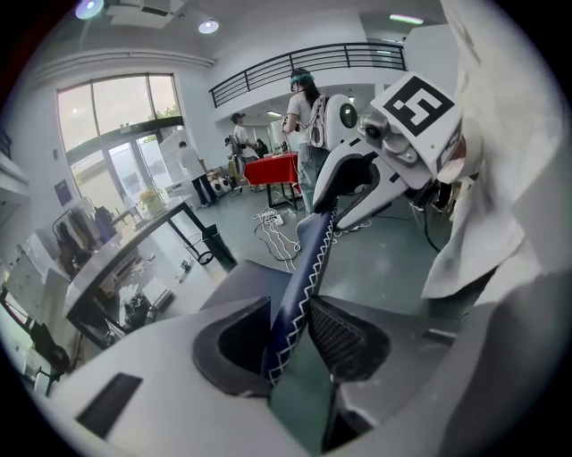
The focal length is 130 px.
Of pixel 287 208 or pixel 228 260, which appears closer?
pixel 228 260

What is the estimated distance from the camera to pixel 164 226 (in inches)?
99.95

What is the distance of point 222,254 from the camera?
1327 millimetres

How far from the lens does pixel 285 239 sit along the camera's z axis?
1.459 m

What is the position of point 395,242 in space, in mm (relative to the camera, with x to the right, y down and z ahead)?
(1077, 132, 1139)

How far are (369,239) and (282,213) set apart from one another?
1.181 metres

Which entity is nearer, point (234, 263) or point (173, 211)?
point (173, 211)

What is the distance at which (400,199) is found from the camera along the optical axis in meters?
1.781

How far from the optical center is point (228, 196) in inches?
125.76

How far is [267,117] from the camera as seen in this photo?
206.79 inches

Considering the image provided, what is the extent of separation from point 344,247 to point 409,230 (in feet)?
2.789

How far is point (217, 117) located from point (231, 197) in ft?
12.280

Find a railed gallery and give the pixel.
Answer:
[304, 58]

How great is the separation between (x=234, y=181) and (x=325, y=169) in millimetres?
4334

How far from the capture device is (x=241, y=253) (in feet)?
4.565

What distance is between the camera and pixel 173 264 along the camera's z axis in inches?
55.44

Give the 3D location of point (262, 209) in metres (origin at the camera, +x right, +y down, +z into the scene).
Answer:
(-0.424, -0.331, 2.200)

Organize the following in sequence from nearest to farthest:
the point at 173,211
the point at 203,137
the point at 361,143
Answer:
the point at 361,143 < the point at 173,211 < the point at 203,137
